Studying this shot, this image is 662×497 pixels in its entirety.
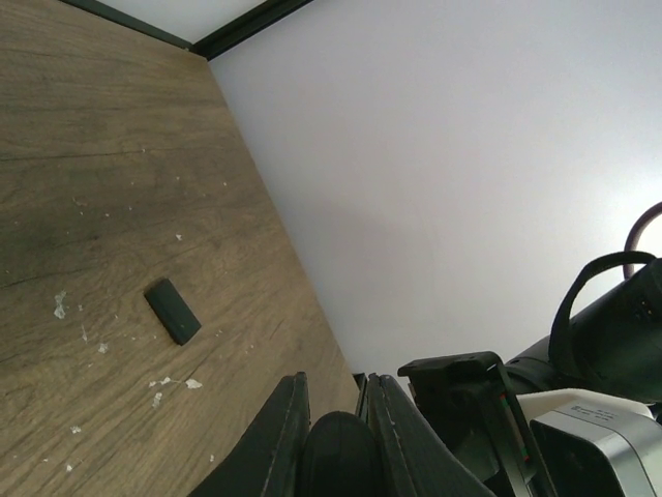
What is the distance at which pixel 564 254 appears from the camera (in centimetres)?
74.9

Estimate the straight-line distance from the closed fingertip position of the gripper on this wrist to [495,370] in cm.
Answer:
12.1

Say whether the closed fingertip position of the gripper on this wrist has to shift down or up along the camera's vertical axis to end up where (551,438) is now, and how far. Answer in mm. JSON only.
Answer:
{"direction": "down", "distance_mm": 33}

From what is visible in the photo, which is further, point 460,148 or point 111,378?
point 460,148

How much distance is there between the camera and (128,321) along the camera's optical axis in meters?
0.35

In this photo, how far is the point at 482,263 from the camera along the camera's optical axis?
0.78 m

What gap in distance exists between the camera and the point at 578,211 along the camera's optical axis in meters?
0.73

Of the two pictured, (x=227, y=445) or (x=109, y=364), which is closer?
(x=109, y=364)

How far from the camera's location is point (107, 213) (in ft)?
1.23

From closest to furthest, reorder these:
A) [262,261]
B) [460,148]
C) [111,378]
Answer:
1. [111,378]
2. [262,261]
3. [460,148]

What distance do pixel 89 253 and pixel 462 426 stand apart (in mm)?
319

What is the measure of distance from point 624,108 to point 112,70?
0.77 meters

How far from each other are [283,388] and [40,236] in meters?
0.31

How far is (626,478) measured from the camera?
122mm

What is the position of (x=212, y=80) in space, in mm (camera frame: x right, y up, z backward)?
(-216, 302, -709)

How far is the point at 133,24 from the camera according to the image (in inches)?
22.29

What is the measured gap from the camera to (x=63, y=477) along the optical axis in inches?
10.15

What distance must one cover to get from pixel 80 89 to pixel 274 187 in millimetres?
427

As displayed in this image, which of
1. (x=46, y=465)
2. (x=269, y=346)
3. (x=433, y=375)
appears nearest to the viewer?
(x=433, y=375)

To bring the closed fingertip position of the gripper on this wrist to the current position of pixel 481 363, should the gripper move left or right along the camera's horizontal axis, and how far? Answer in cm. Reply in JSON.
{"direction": "right", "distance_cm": 6.8}

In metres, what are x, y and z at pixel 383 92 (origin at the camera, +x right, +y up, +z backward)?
(0.087, 0.289, -0.733)

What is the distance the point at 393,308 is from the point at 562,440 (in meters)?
0.70

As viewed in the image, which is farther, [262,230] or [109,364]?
[262,230]

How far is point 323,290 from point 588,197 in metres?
0.52

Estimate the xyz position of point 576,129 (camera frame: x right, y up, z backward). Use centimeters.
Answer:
(41.7, 21.1, -69.3)

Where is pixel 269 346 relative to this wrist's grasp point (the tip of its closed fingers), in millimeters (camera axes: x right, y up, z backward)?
(-92, -96, -465)

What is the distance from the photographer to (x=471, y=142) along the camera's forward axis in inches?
28.68
